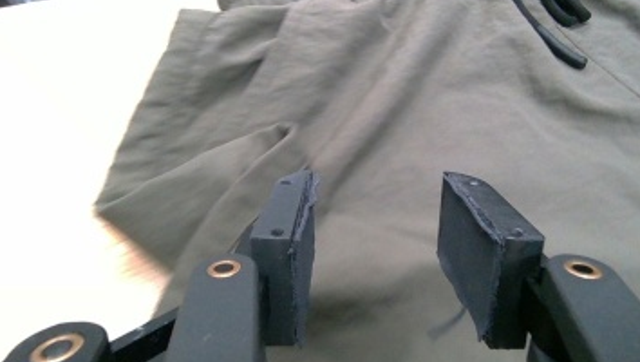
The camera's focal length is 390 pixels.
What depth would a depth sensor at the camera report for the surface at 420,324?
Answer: about 122mm
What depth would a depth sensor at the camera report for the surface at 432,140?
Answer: about 191mm
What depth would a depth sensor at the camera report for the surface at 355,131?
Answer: about 189mm
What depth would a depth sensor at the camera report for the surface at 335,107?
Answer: about 200mm
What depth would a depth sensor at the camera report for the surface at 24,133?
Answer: about 205mm
